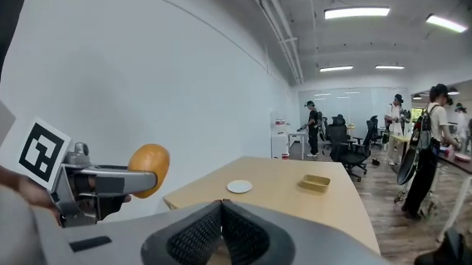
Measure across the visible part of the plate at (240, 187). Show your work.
Real size ≈ 15.1 cm
Edge pixels: (227, 186), (252, 186)
Size in pixels = 252 - 227 = 25 px
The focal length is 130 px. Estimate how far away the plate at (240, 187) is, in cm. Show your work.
Distance from the camera = focal length · real size / size in pixels = 130 · 15.1 / 25 = 78.5 cm
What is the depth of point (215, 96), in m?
1.056
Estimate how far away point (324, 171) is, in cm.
75.7
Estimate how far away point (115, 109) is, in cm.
47.1
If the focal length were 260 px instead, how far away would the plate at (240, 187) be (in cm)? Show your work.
Distance from the camera = focal length · real size / size in pixels = 260 · 15.1 / 25 = 157.0 cm
